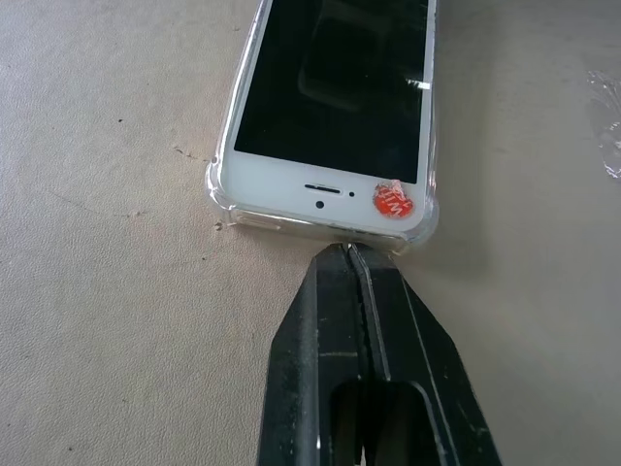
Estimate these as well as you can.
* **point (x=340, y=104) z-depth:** 11.2 cm
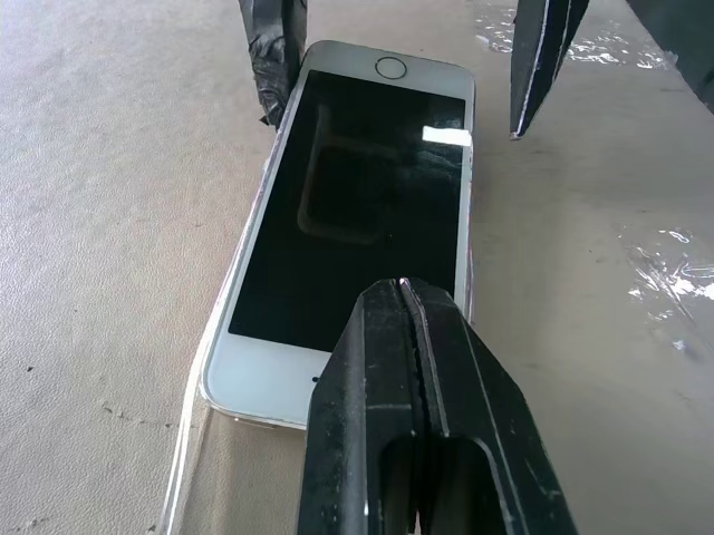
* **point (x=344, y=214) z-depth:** 12.0 cm
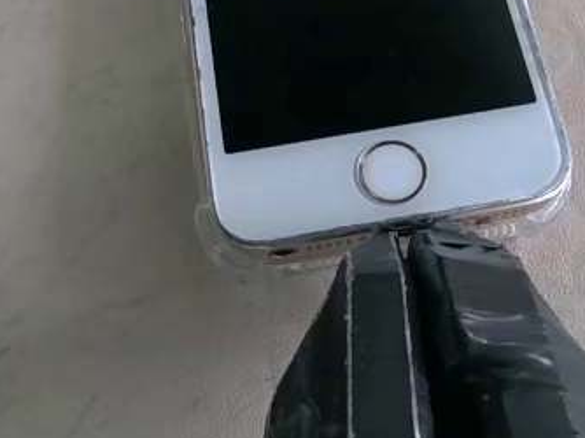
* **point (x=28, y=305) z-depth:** 12.1 cm
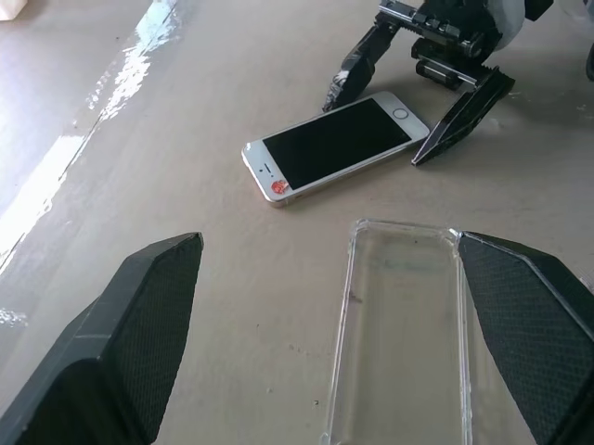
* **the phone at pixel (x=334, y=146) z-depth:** 24.9 cm
